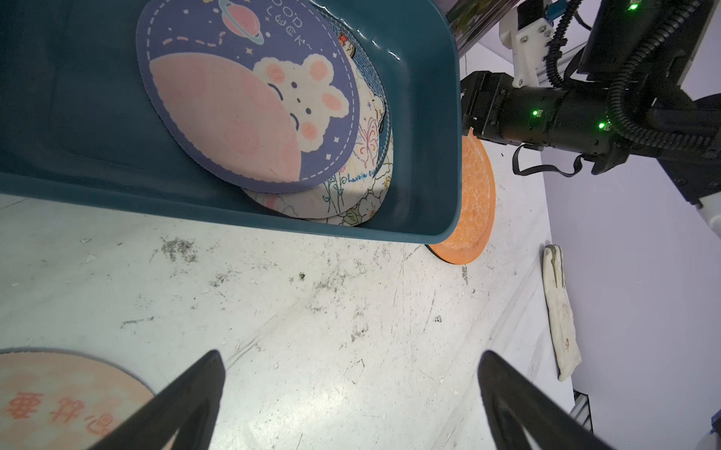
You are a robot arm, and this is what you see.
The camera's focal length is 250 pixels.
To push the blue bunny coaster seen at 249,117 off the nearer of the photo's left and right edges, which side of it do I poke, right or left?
Right
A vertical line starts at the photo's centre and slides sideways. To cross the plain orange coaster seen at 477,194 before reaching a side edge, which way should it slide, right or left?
Right
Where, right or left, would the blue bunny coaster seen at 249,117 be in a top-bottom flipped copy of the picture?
Left
